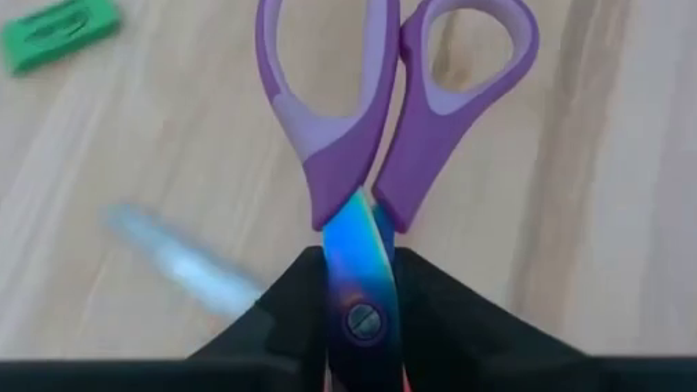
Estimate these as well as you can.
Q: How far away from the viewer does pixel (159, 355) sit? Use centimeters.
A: It's about 15.0 centimeters away.
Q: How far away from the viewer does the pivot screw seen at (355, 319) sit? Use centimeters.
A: It's about 8.7 centimeters away.
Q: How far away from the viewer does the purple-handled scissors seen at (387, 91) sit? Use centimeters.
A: It's about 11.1 centimeters away.
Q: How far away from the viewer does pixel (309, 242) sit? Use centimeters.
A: It's about 16.3 centimeters away.
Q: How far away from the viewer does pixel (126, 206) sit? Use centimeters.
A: It's about 16.1 centimeters away.
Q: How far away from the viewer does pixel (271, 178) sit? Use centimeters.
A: It's about 16.7 centimeters away.
